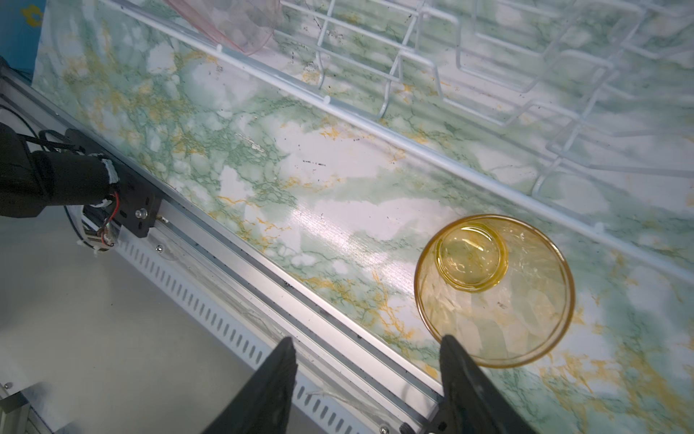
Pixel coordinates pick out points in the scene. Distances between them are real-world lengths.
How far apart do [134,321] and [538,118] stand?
1.821 feet

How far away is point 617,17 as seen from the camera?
0.185m

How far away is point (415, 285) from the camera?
0.236 meters

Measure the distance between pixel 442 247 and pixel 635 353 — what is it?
16.7cm

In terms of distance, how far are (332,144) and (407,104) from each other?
0.083 metres

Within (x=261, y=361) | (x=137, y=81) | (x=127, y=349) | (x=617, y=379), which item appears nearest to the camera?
(x=617, y=379)

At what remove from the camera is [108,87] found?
0.344 metres

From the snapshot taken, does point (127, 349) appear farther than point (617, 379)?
Yes

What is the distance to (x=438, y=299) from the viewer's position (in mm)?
234

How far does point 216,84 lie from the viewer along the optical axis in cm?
29.2

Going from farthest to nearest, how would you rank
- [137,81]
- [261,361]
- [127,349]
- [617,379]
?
1. [127,349]
2. [137,81]
3. [261,361]
4. [617,379]

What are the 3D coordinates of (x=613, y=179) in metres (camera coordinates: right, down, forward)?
(0.194, -0.023, 0.191)

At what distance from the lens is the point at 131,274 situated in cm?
35.2

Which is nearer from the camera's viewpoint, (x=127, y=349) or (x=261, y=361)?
(x=261, y=361)

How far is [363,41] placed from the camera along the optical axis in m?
0.240

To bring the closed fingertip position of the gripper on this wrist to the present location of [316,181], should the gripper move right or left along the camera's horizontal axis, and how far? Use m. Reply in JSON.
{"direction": "left", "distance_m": 0.053}

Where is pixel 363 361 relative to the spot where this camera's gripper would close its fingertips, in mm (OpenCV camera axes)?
(-2, 102, 167)

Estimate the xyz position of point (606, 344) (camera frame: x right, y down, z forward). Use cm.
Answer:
(19.7, 10.4, 20.0)

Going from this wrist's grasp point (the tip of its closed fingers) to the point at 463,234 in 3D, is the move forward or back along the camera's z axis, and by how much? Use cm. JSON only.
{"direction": "forward", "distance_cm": 12.9}

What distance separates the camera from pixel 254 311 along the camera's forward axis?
293mm

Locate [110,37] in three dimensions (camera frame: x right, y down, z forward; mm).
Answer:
(-358, -225, 336)

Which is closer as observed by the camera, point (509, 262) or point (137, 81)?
point (509, 262)

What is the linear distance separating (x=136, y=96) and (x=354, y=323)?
1.327 feet

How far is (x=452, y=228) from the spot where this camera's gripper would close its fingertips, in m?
0.155

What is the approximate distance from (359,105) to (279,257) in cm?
18.2

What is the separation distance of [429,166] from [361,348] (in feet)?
0.628

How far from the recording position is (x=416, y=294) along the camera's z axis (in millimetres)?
234
